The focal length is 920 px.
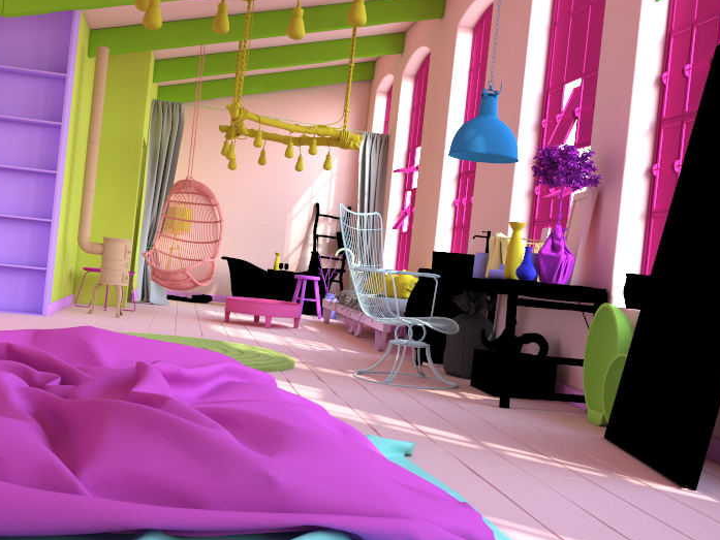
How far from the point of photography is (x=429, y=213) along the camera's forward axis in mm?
10574

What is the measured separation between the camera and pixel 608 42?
6.34 meters

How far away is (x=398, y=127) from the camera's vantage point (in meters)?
12.8

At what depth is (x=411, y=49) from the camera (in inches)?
485

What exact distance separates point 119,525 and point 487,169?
24.1 feet

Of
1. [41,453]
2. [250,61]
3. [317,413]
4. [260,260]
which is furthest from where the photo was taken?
[260,260]

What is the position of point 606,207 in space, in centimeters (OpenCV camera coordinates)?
(165, -42, 611)

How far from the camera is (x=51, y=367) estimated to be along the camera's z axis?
102 inches

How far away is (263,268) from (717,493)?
11.3 m

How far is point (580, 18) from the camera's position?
7.43 m

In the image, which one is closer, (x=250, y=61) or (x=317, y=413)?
(x=317, y=413)

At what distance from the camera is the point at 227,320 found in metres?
10.5

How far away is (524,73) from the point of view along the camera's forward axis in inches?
313

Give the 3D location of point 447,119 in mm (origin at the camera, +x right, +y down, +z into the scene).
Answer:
(982, -1685, 10230)

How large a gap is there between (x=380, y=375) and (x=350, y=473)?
4884 mm

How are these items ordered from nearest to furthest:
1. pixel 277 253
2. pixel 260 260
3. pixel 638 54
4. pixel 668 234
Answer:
pixel 668 234
pixel 638 54
pixel 277 253
pixel 260 260

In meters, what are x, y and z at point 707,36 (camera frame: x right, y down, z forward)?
(2.10, -1.41, 5.52)

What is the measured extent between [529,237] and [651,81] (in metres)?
2.27

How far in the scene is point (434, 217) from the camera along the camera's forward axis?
1034 centimetres

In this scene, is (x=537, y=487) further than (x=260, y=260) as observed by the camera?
No

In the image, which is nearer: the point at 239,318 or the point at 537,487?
the point at 537,487

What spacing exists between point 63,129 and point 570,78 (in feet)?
15.7

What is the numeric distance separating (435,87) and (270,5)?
2155 millimetres
